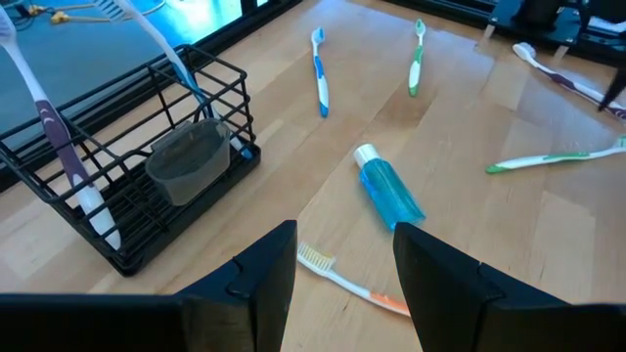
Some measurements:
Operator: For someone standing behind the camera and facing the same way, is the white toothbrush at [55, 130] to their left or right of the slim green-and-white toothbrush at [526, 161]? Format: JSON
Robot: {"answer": "left"}
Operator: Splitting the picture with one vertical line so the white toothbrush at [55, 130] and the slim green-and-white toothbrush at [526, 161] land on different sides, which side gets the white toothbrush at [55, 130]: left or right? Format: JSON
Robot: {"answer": "left"}
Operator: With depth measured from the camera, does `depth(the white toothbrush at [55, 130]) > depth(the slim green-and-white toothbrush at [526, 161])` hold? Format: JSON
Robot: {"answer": "no"}
